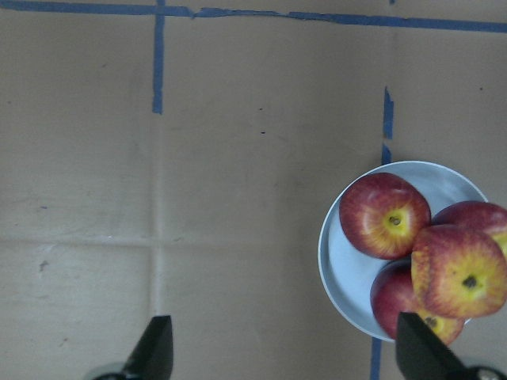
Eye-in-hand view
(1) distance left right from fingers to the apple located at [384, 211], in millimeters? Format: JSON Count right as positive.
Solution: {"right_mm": 97}
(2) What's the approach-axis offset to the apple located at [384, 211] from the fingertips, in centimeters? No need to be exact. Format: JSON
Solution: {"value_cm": 15}
